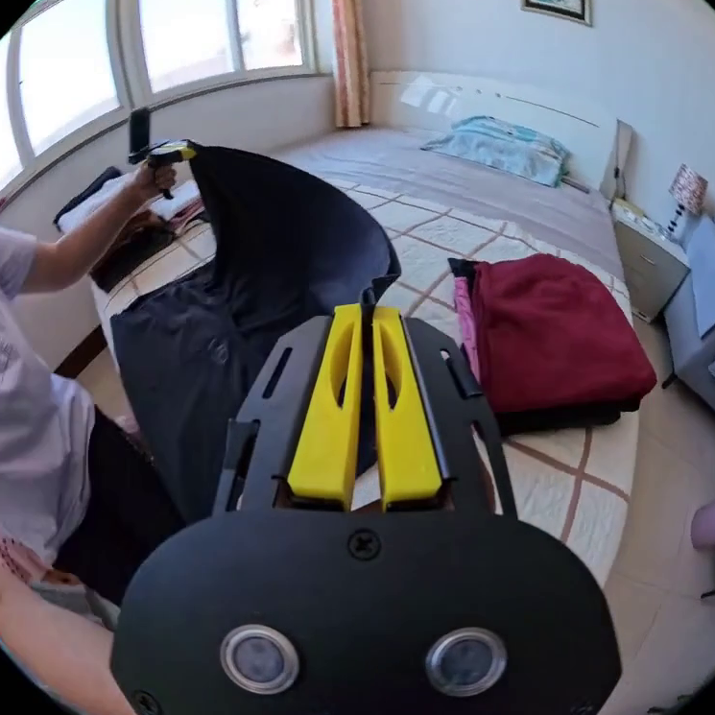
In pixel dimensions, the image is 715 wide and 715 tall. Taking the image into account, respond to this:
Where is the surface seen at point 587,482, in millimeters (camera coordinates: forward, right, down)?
(290, 344, 195)

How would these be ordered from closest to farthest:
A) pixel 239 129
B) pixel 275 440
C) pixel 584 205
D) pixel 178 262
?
pixel 275 440, pixel 178 262, pixel 584 205, pixel 239 129

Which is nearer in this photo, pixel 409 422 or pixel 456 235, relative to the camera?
pixel 409 422

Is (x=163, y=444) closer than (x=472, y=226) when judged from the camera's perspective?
Yes

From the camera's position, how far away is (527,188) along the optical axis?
1010 millimetres

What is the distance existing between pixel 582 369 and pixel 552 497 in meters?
0.189

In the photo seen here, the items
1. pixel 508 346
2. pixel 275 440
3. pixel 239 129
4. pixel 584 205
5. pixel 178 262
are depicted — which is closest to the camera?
pixel 275 440

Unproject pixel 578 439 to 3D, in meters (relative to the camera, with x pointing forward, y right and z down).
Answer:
(0.329, 0.348, 0.135)

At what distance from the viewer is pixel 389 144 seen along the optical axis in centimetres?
146.8

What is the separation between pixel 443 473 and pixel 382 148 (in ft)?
6.268

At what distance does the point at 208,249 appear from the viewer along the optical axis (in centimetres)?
72.1

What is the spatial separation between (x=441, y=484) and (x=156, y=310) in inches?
27.69

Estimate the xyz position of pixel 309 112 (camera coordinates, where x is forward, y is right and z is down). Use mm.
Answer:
(1572, -405, -1925)

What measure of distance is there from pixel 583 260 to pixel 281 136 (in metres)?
2.090

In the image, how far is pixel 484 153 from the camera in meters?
1.232

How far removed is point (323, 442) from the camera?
0.227ft

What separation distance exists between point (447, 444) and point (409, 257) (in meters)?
0.638

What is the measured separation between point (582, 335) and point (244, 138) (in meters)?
2.141

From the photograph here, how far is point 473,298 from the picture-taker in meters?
0.472

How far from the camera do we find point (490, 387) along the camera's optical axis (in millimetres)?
346

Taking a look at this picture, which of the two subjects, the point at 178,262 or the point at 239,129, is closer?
the point at 178,262

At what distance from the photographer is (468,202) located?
33.92 inches

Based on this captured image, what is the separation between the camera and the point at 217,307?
1.707 ft
